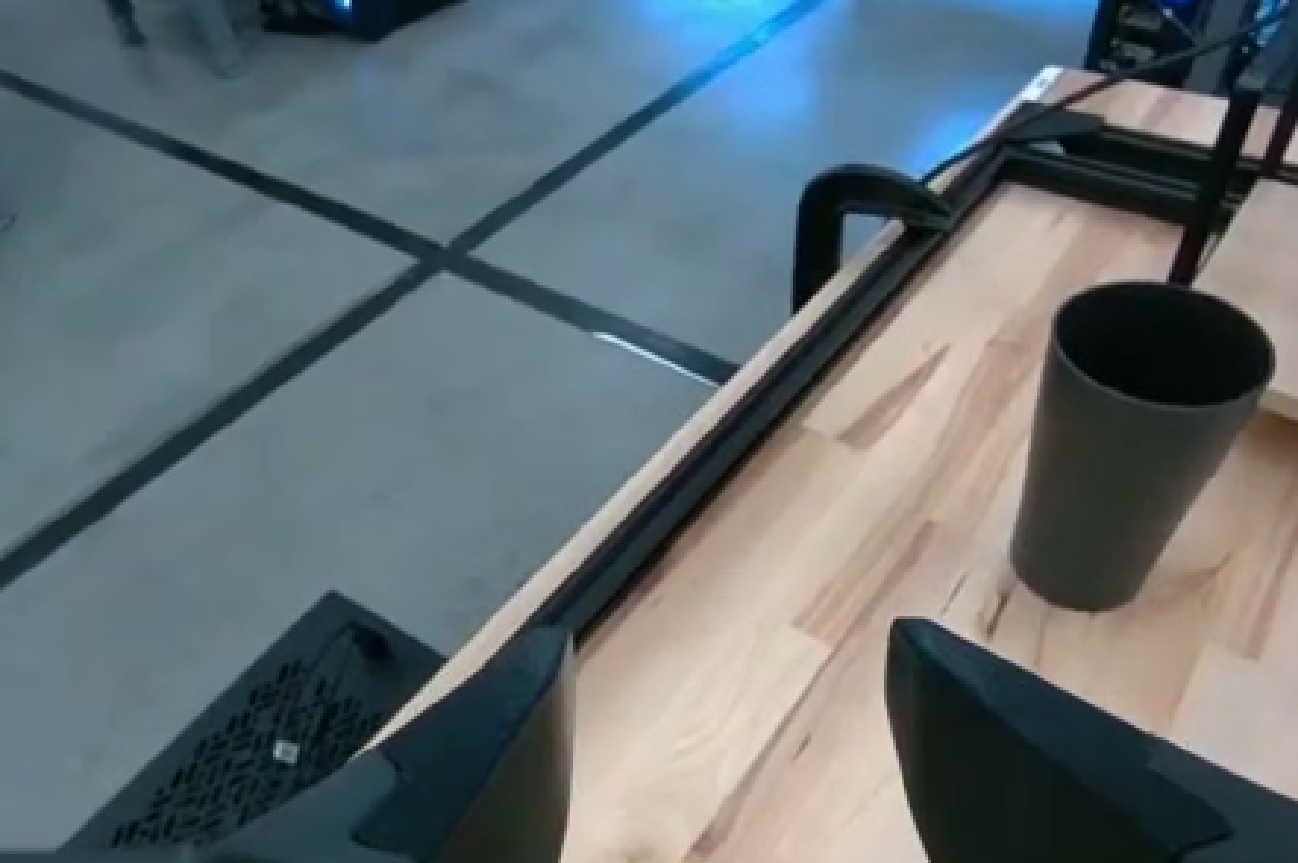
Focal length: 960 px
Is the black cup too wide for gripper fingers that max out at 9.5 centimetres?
no

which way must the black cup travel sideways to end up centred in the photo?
left

